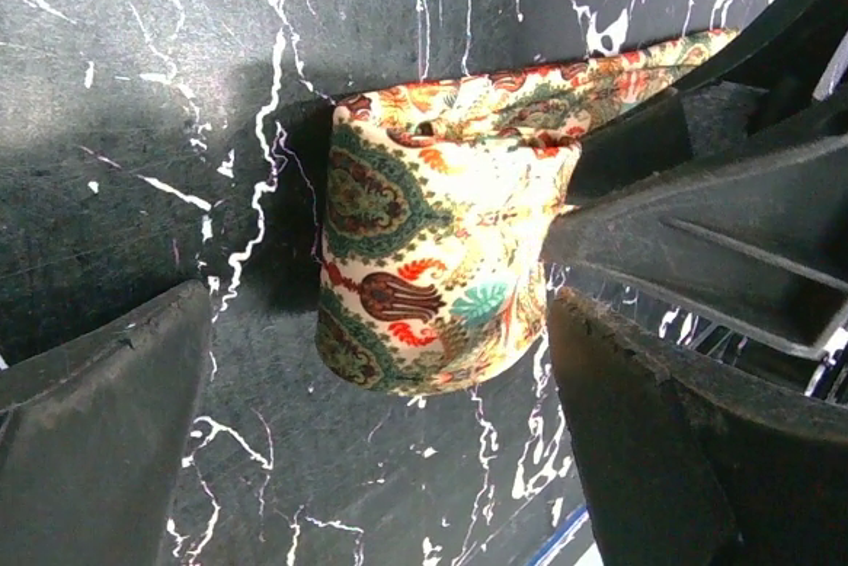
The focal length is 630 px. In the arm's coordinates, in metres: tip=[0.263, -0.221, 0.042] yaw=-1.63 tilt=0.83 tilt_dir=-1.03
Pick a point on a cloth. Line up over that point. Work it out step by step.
Cloth: pixel (456, 152)
Going straight down, the gripper lands at: (377, 297)
Offset right in the image ≈ 0.011 m
Offset up in the image ≈ 0.037 m
Image right, in the arm's axes = (cos(yaw), sin(yaw)) = (cos(-1.63), sin(-1.63)) = (-0.059, -0.998)
Image up, in the arm's axes = (-sin(yaw), cos(yaw)) = (0.998, -0.059)
Move = offset right × image right + offset up × image up = 0.011 × (-0.059, -0.998) + 0.037 × (0.998, -0.059) = (0.036, -0.013) m
Goal = tip + move = (0.263, -0.221) + (0.036, -0.013) = (0.299, -0.234) m
Length of the move = √(0.036² + (-0.013)²) = 0.038 m
Already lined up (within 0.02 m)? 0.038 ≥ 0.02, so no
